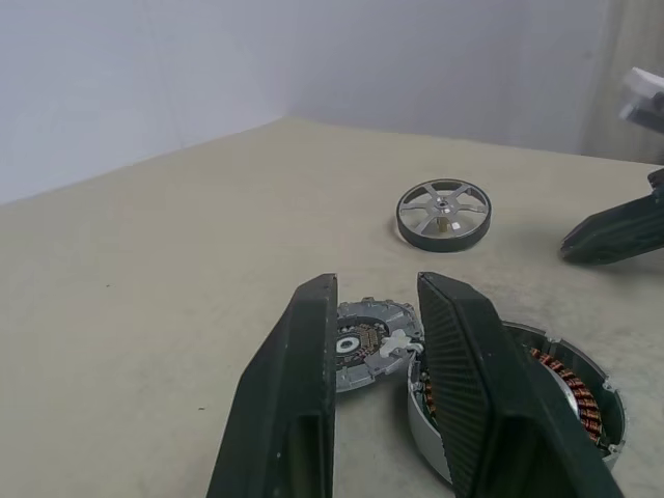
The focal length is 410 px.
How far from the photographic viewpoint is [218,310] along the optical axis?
29.1 cm

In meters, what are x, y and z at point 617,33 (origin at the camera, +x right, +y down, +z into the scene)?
(0.607, -0.466, 0.869)

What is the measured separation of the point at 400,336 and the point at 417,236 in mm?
129

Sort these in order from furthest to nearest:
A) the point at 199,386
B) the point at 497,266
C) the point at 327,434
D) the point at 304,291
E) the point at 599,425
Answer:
1. the point at 497,266
2. the point at 199,386
3. the point at 599,425
4. the point at 304,291
5. the point at 327,434

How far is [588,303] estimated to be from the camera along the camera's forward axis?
0.854 feet

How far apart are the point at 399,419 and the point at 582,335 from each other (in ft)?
0.41

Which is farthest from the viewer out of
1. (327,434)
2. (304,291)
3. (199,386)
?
(199,386)

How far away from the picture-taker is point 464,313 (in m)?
0.07

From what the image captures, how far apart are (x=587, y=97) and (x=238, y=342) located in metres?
1.01

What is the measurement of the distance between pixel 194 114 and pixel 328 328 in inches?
29.02

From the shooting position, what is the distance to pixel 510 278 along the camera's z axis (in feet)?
0.95

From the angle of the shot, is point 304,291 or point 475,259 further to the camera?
point 475,259

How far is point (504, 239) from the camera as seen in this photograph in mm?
333

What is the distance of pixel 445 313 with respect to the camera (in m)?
0.08

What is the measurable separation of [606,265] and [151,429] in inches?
12.27

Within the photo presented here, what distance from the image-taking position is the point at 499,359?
65 mm

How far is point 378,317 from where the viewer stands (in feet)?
0.78

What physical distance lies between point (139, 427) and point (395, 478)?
0.13 meters

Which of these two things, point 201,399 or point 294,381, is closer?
point 294,381

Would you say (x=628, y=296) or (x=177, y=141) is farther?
(x=177, y=141)

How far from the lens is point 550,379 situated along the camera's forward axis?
63 mm

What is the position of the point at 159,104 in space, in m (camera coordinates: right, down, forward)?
(-0.288, -0.243, 0.672)

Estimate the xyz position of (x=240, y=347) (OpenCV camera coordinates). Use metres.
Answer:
(-0.058, 0.060, 0.256)
